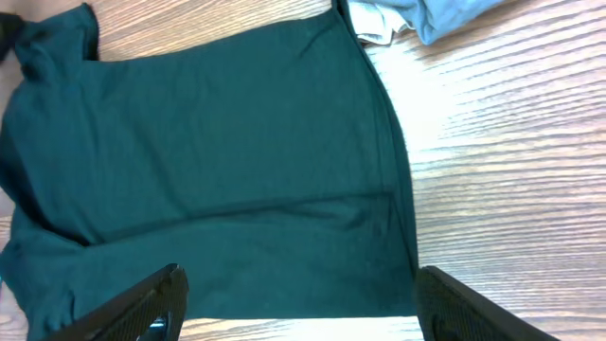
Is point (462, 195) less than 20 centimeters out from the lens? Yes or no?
no
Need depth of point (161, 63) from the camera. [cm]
37.7 centimeters
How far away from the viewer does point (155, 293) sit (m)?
0.076 meters
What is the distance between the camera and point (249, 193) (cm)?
35.2 centimeters
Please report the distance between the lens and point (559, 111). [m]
0.261 meters
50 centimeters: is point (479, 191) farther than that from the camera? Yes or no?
no
